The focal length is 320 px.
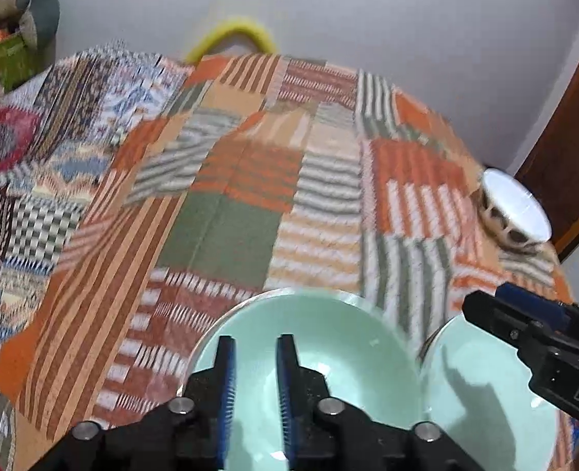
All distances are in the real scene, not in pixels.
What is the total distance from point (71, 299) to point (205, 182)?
19.0 centimetres

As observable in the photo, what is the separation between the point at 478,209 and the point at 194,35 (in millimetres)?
1377

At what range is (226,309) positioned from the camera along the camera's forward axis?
0.244 m

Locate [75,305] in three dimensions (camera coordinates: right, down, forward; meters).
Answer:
(-0.204, 0.064, 0.248)

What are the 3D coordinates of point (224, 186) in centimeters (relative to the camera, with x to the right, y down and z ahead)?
(-6.8, -5.3, 33.2)

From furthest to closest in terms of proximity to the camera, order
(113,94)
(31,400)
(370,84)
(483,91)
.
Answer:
(483,91) > (370,84) > (113,94) > (31,400)

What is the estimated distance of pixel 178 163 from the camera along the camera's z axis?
384 mm

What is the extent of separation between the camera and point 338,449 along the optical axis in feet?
0.198

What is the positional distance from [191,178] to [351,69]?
0.624 meters

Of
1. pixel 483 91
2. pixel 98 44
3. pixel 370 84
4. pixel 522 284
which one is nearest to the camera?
pixel 522 284

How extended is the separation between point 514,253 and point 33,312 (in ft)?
2.317

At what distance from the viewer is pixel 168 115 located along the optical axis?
56.4 centimetres

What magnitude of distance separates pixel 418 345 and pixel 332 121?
0.450 meters

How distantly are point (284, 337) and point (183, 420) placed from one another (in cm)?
5.2

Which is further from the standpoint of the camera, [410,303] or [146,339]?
[410,303]

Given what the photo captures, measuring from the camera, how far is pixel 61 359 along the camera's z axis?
20.7cm

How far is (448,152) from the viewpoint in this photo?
61.3 cm

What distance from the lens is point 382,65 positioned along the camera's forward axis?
4.700ft

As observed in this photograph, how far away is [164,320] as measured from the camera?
228 mm

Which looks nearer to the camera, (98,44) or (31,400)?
(31,400)

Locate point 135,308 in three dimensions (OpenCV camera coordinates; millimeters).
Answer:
(-131, 61, 241)

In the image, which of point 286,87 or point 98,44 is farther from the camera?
point 98,44

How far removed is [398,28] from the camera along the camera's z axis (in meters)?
1.271
